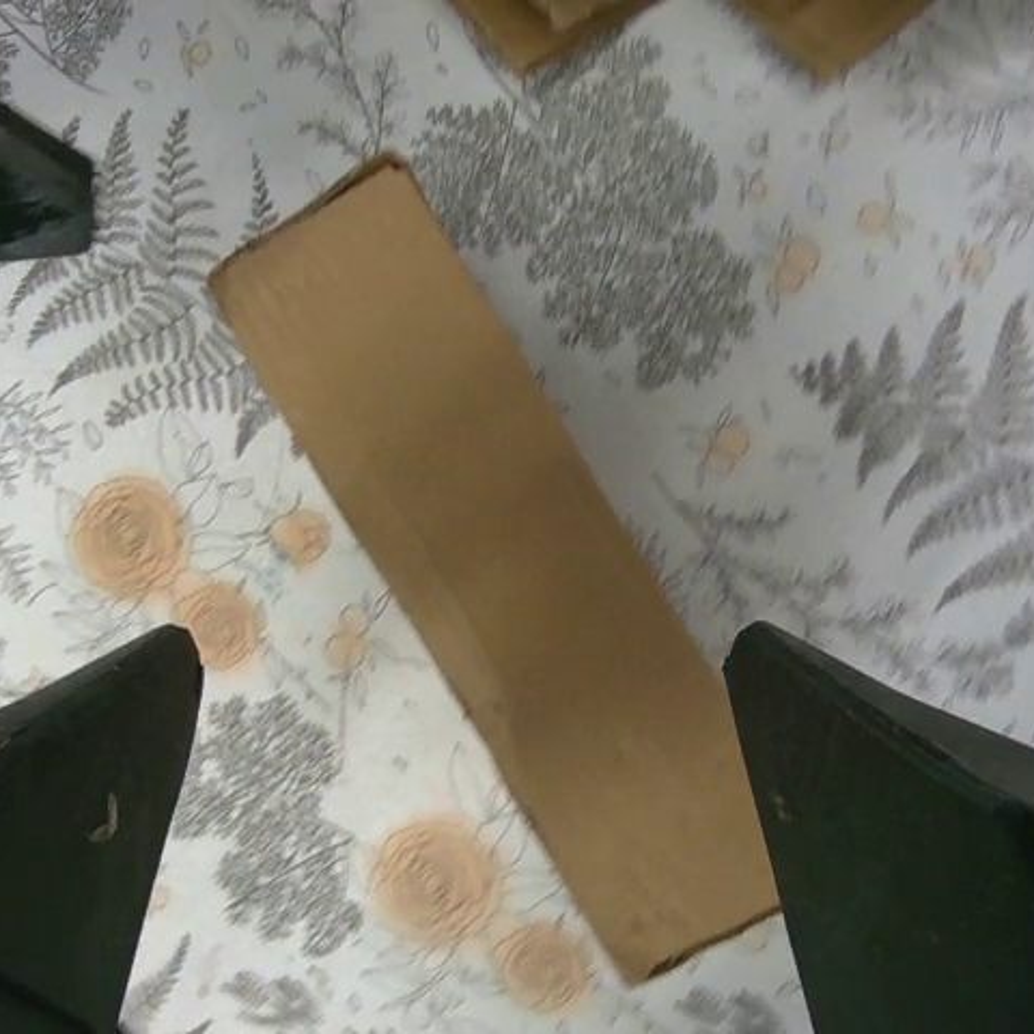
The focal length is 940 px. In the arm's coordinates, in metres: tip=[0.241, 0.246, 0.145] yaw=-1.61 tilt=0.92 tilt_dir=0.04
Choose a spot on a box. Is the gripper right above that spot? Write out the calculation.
Box: pixel (380, 345)
Where the gripper would land: (488, 623)
Gap right in the image ≈ -0.023 m
Gap up in the image ≈ 0.059 m
Image right, in the arm's axes = (cos(yaw), sin(yaw)) = (cos(-1.61), sin(-1.61)) = (-0.039, -0.999)
Image up, in the arm's axes = (-sin(yaw), cos(yaw)) = (0.999, -0.039)
Move = gap right × image right + gap up × image up = -0.023 × (-0.039, -0.999) + 0.059 × (0.999, -0.039) = (0.060, 0.021) m
Target = tip + move = (0.241, 0.246) + (0.060, 0.021) = (0.301, 0.267) m
Length of the move = √(0.060² + 0.021²) = 0.064 m
Lined up (within 0.02 m)? 0.064 ≥ 0.02, so no
